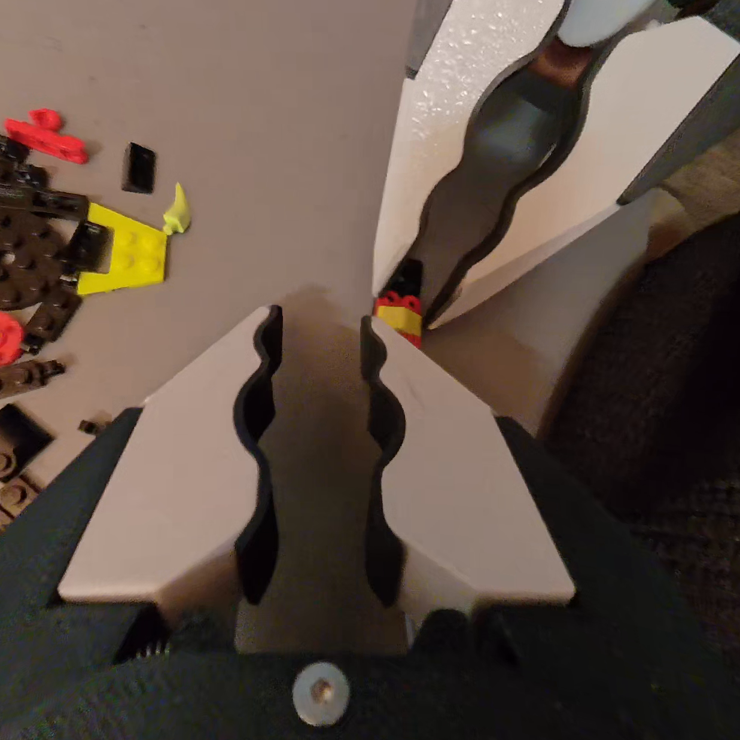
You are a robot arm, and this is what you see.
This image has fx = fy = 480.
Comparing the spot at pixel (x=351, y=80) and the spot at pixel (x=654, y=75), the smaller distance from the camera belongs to the spot at pixel (x=654, y=75).
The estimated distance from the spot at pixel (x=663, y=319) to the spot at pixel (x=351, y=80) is 152 mm.
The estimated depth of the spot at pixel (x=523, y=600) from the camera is 65 mm.
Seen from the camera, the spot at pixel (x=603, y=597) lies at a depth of 66 mm.
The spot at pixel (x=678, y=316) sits 185 mm from the camera.
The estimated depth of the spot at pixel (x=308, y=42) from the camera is 193 mm.
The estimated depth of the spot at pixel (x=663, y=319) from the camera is 185 mm.
